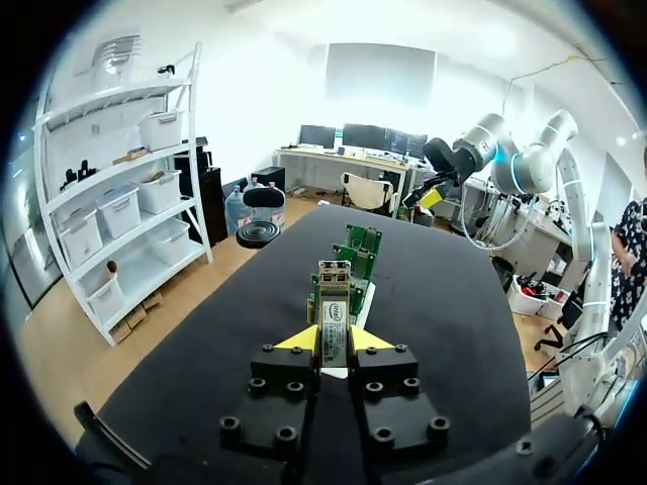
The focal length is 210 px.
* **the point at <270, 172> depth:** 243.3cm
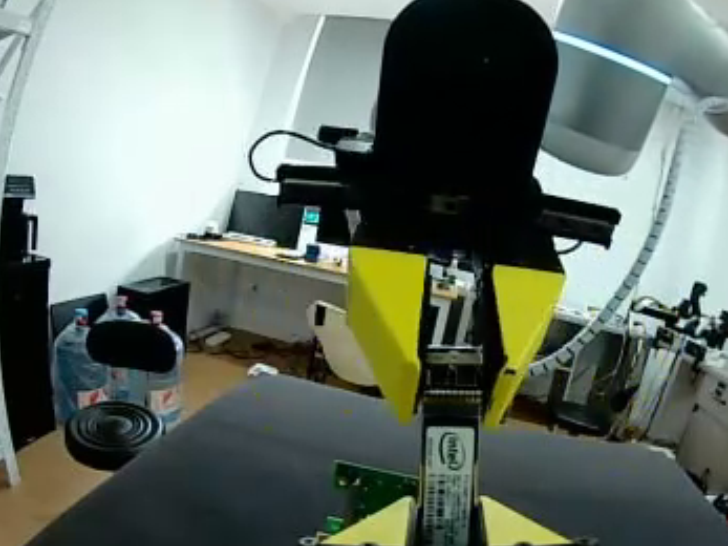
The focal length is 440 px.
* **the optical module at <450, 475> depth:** 9.7cm
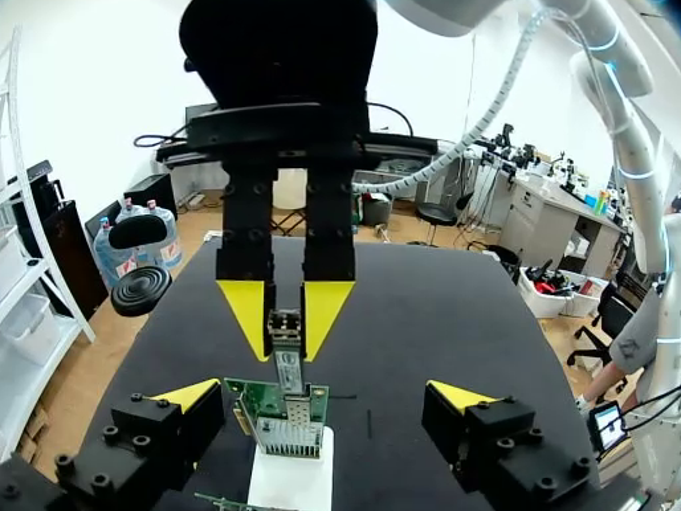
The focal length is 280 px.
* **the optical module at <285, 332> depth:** 11.5cm
